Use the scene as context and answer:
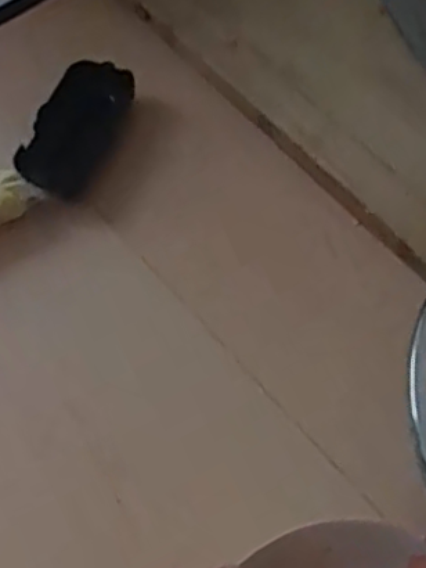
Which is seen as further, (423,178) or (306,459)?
(306,459)

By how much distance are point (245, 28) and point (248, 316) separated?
0.219m

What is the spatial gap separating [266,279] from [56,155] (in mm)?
171

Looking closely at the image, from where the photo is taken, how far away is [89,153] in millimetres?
559

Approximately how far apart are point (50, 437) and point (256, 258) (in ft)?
0.626

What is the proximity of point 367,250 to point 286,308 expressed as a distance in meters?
0.071

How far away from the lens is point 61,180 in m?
0.544

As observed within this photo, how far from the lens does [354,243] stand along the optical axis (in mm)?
540

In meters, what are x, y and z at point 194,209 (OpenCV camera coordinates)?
(-0.013, -0.051, 0.540)

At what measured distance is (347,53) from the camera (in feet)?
1.904

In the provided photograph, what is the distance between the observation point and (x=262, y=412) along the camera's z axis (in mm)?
582

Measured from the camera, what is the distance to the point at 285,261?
1.790ft

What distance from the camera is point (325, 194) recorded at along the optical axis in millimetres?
533

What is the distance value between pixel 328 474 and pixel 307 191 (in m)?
0.213

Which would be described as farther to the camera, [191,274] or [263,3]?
[263,3]

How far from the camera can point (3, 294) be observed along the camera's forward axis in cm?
51.3

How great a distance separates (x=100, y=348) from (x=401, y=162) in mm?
246

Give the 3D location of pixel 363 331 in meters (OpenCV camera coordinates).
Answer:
(0.110, 0.035, 0.565)

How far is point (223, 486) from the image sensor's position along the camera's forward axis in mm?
580

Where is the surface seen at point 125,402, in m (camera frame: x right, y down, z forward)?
(-0.063, 0.085, 0.558)
